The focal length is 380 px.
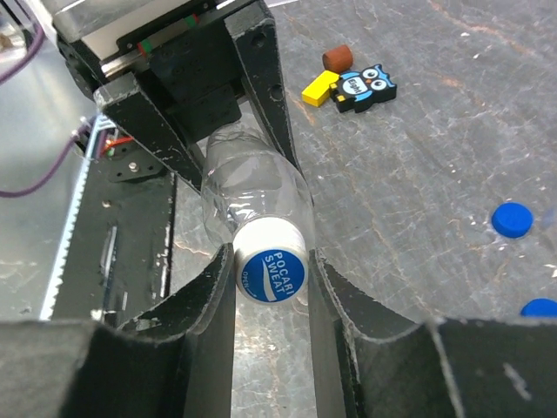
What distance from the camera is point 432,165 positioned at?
0.379 m

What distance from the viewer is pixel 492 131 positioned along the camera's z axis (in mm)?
389

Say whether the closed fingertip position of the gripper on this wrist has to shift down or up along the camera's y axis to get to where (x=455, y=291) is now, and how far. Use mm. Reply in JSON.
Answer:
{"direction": "down", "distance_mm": 50}

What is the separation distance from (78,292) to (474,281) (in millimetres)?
365

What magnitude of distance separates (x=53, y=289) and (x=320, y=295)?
0.374m

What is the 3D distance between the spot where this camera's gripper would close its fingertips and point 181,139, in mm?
90

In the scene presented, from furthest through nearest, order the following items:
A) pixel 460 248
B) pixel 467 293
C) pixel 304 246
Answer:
pixel 460 248, pixel 467 293, pixel 304 246

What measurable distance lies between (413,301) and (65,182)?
42.2 cm

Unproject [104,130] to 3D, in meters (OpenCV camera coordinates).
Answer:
(-0.237, -0.107, 0.511)

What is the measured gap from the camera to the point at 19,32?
2.178 feet

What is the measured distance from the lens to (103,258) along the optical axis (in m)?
0.386

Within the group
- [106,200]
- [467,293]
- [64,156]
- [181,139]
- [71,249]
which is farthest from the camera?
[64,156]

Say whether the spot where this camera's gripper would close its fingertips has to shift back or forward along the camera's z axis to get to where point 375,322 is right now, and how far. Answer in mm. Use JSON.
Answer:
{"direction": "back", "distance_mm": 74}

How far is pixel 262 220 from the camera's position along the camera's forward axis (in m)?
0.153

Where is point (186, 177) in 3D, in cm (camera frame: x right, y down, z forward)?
(-5.2, -1.8, 21.2)

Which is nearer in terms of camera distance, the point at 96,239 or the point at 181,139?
the point at 181,139

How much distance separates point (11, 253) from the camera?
415 millimetres

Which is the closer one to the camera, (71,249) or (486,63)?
(71,249)

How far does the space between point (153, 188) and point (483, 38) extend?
0.447 metres

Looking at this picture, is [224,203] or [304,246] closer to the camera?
[304,246]

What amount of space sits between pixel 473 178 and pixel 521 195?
43 mm

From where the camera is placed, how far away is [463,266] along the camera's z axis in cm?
31.7

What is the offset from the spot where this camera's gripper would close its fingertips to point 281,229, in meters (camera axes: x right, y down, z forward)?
(0.003, -0.009, -0.003)

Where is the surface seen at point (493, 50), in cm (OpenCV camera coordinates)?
(26.2, -19.3, 45.6)

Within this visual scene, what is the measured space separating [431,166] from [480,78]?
0.146 meters

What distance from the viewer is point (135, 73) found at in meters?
0.177

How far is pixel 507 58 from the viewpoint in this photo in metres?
0.444
